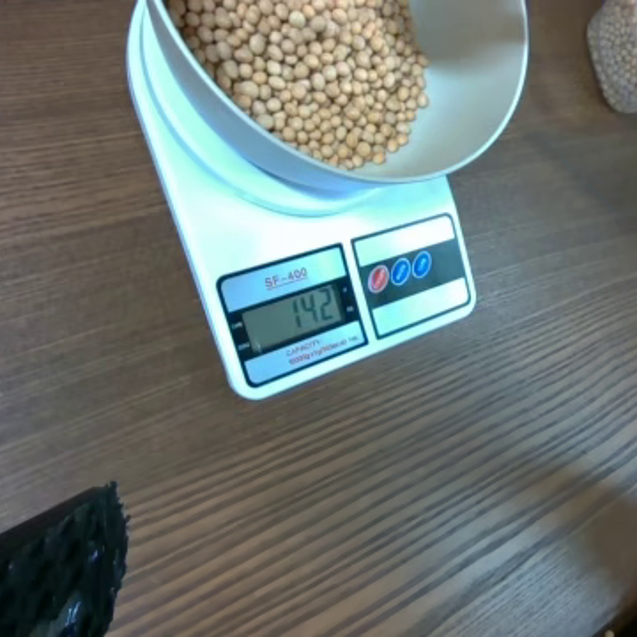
The straight-line distance between the gripper tips and the scale located at (330, 271) is 0.211 meters.
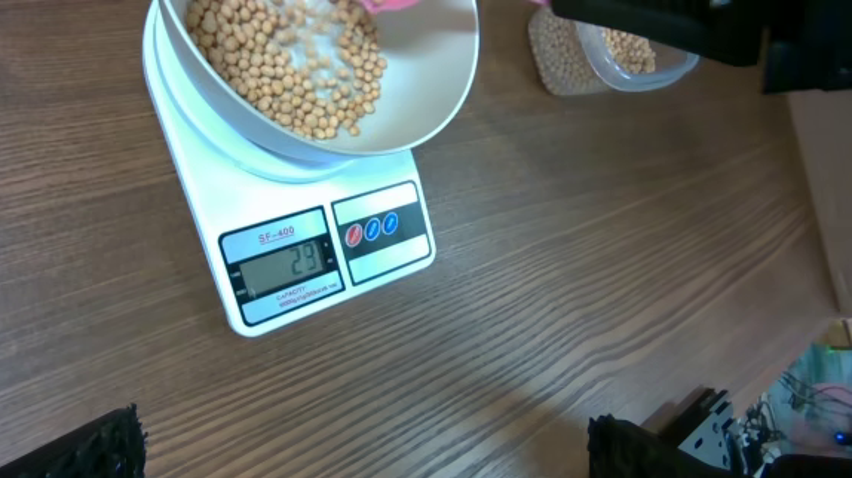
The straight-line distance between the gripper tips and the scale located at (315, 232) is 0.208 meters.
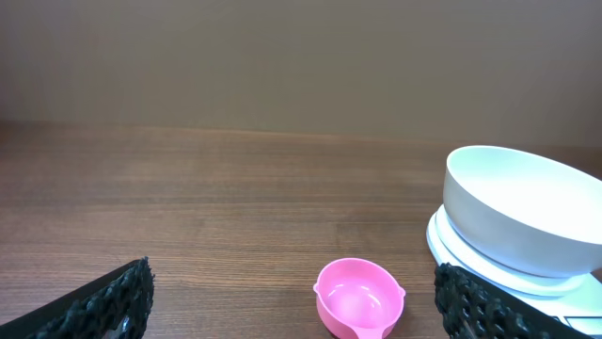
The straight-line distance between the gripper tips and the bowl located at (523, 201) is 0.377 meters.
